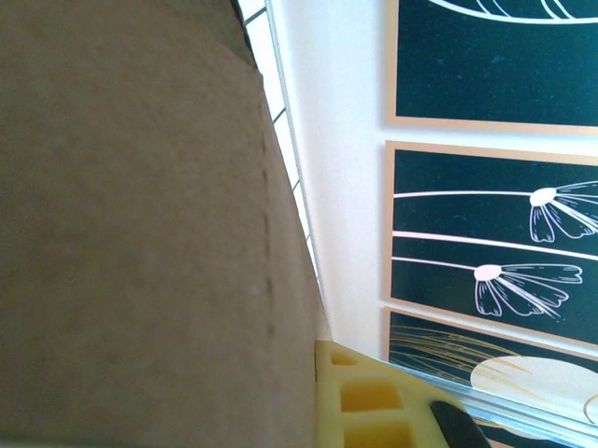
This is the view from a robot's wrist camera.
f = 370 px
1. How far from the camera would you say pixel (x=489, y=343) is in mm? Answer in a sentence.
I'd estimate 632 mm.
2. How far from the camera would you say pixel (x=462, y=260) is in mm? Answer in a sentence.
I'd estimate 523 mm.
3. How far from the camera would you say pixel (x=547, y=234) is in mm? Answer in a sentence.
I'd estimate 441 mm.
